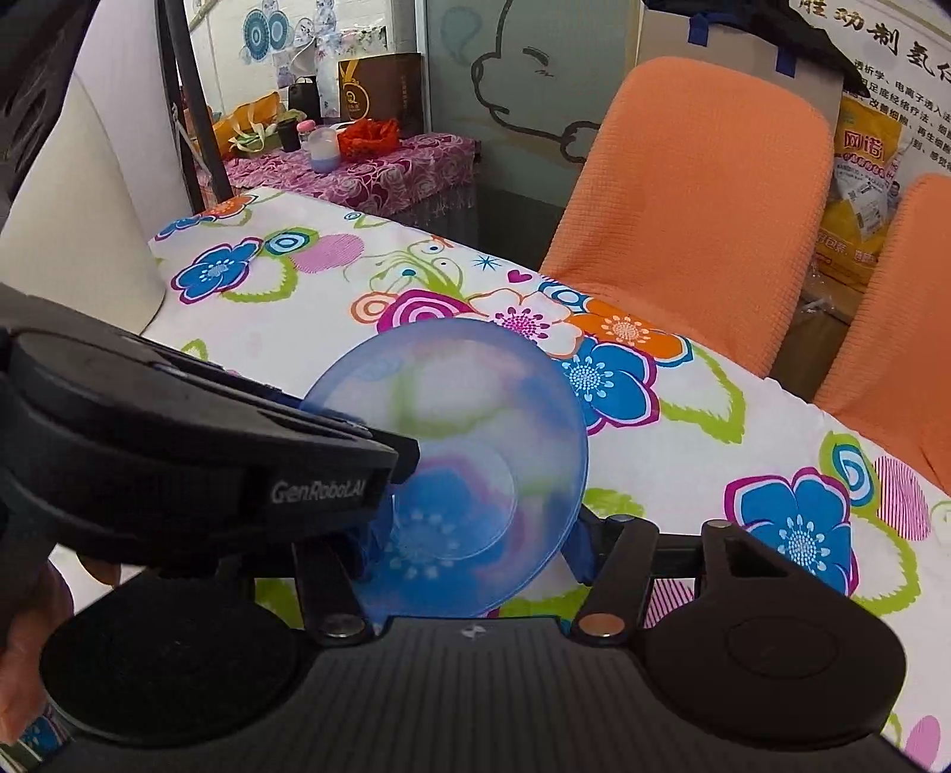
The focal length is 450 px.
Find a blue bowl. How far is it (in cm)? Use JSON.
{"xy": [490, 503], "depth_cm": 14.7}
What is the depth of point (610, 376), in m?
0.222
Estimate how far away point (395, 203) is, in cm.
114.3
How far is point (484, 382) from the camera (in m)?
0.145
